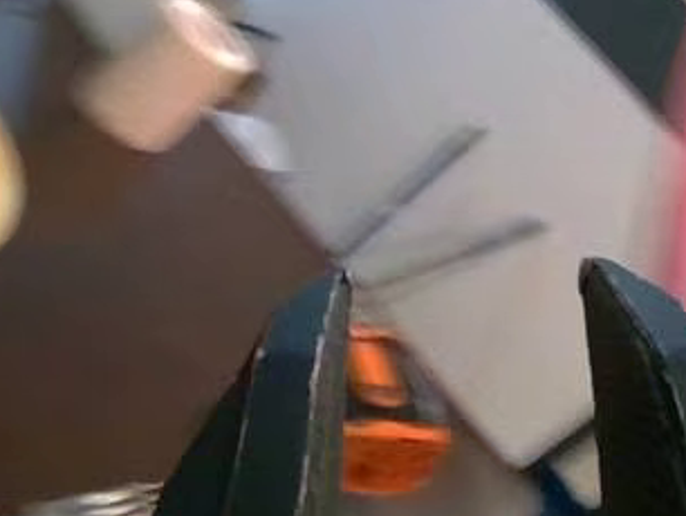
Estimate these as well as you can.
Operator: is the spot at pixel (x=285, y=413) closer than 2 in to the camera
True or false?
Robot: False.
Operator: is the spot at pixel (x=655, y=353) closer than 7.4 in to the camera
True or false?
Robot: True.
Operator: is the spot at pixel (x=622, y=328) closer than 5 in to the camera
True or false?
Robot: True.
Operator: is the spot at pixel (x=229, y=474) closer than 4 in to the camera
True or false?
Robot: True.
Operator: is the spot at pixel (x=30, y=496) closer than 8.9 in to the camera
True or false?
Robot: False.
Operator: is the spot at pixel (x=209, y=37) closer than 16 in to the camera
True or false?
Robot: False.
